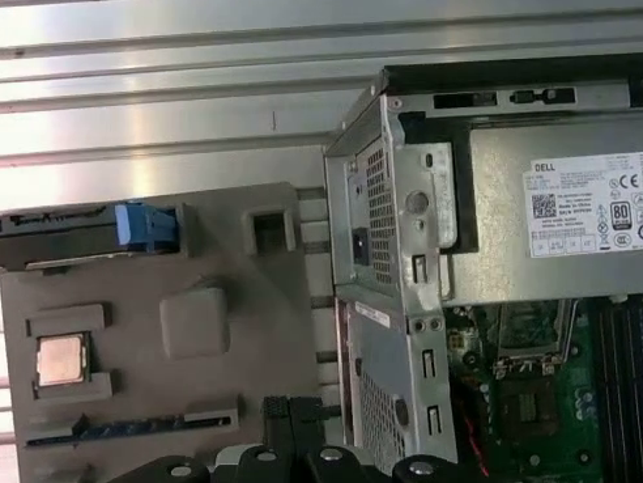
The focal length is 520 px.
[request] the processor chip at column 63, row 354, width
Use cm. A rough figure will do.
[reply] 3cm.
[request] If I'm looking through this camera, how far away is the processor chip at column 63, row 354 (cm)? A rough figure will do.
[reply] 36cm.
